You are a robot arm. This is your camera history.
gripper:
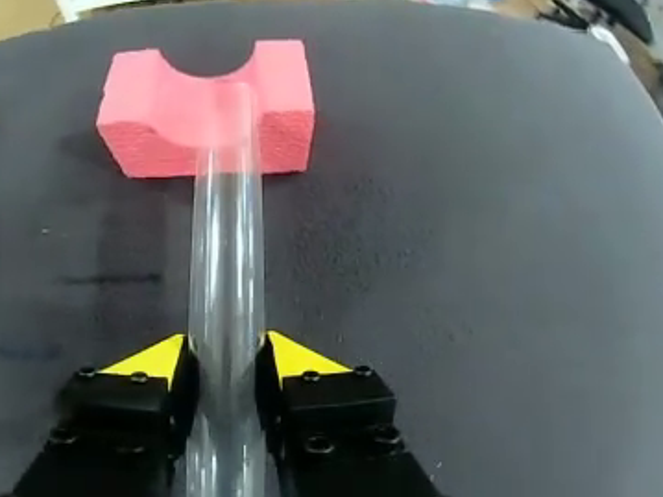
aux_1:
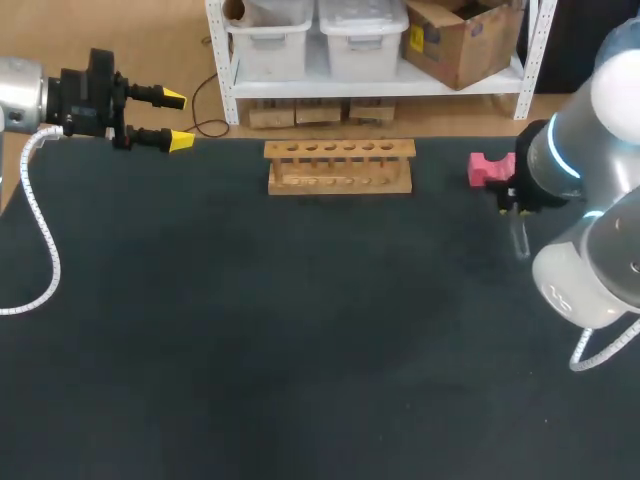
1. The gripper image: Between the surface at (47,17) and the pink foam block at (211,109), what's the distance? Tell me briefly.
About 189.4 centimeters.
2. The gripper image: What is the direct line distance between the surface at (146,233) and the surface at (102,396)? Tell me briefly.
Straight line: 9.1 centimeters.
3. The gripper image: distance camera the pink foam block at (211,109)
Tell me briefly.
14.0 centimeters or so.
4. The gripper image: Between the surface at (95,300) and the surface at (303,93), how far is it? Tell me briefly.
Straight line: 11.3 centimeters.
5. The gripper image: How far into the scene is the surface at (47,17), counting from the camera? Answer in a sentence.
The surface at (47,17) sits about 119.7 centimeters away.
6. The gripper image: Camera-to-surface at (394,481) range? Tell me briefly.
About 6.4 centimeters.
